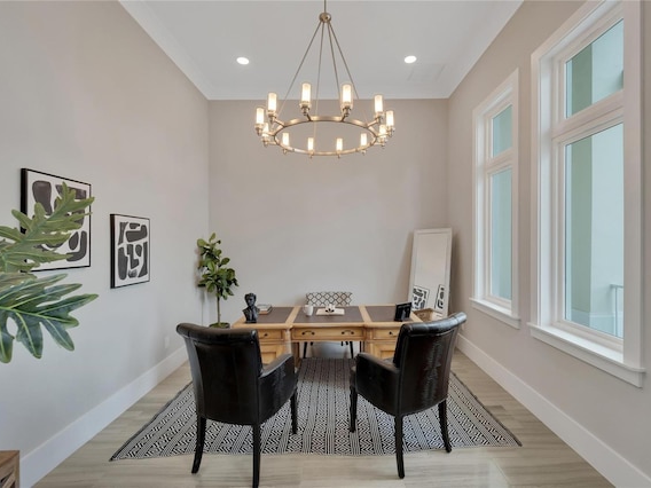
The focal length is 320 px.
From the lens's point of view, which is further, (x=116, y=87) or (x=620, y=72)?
(x=116, y=87)

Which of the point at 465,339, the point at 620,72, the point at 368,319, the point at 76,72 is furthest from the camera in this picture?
the point at 465,339

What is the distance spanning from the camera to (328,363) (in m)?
3.80

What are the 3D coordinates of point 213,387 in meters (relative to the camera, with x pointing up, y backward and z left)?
(-0.85, -1.91, 0.66)

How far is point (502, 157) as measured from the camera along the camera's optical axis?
3.24 m

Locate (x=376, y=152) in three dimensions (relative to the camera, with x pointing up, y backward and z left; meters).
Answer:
(1.36, -4.67, -0.77)

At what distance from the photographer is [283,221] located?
475 centimetres

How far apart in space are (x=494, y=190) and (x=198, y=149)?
384cm

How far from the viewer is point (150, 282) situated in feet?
10.6

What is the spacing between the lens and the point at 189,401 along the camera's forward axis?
2959mm

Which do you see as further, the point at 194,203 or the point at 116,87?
the point at 194,203

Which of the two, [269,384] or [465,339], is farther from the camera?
[465,339]

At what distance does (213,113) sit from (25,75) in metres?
2.92

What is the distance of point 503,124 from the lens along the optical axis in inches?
134

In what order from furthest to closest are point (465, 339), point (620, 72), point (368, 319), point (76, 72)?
point (465, 339) > point (368, 319) > point (76, 72) > point (620, 72)

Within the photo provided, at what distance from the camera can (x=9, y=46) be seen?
188 cm

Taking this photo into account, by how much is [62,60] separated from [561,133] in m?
3.62

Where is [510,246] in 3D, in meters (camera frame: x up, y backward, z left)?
(-0.03, -3.21, -1.94)

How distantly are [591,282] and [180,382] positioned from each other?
3810 millimetres

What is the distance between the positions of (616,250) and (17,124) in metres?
3.72

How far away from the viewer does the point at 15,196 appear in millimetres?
1898

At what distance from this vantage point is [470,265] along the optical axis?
3.87 m

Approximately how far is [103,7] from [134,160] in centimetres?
118
